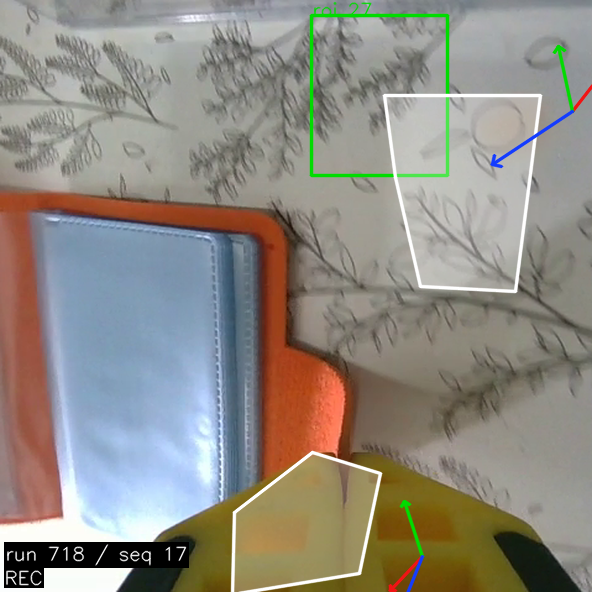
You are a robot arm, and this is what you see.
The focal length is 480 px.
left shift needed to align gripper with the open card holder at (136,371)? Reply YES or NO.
YES
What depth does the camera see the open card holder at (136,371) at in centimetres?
12.4
